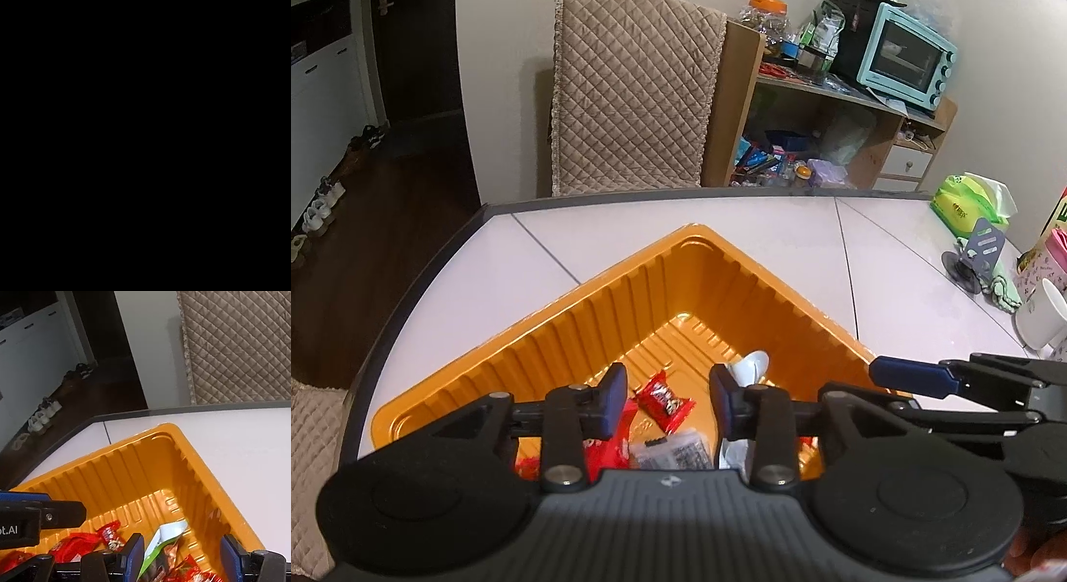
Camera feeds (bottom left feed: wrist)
From the viewpoint of this photo, point column 67, row 370 is 2.8 meters away.
The segment joining point column 126, row 382 and the green-and-white pouch at column 162, row 543 has a length of 2.3 meters.
Of the green-and-white pouch at column 162, row 543 and point column 126, row 382, the camera is closer to the green-and-white pouch at column 162, row 543.
The actual distance between point column 67, row 370 and point column 250, row 432 is close to 2.7 meters.
The direct distance between point column 87, row 314 and point column 119, row 424 works out to 2.8 meters.
The camera sees point column 218, row 529 at a depth of 0.2 meters.
The camera is separated from point column 250, row 432 by 0.4 meters.
The camera sees point column 14, row 327 at a depth of 2.1 meters.
